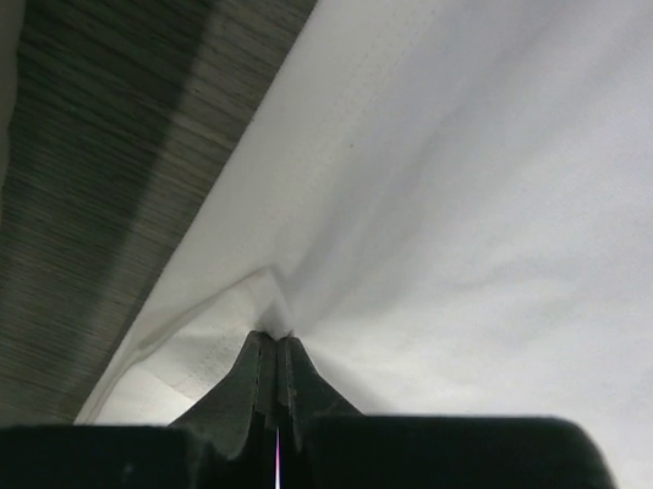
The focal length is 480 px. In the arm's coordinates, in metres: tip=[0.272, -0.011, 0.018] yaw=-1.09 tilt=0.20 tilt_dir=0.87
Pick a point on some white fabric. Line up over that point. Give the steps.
White fabric: pixel (446, 190)
Spot straight below the gripper: (277, 324)
Offset right in the picture ≈ 0.042 m
Offset up in the picture ≈ 0.053 m
Picture right, in the arm's axes = (cos(yaw), sin(yaw)) = (cos(-1.09), sin(-1.09)) = (0.462, -0.887)
Picture up, in the arm's axes = (-sin(yaw), cos(yaw)) = (0.887, 0.462)
Move = offset right × picture right + offset up × picture up = 0.042 × (0.462, -0.887) + 0.053 × (0.887, 0.462) = (0.066, -0.013) m
Target = tip + move = (0.272, -0.011) + (0.066, -0.013) = (0.338, -0.024) m
Length of the move = √(0.066² + (-0.013)²) = 0.067 m
Lined up before moving (within 0.02 m)? 0.067 ≥ 0.02, so no
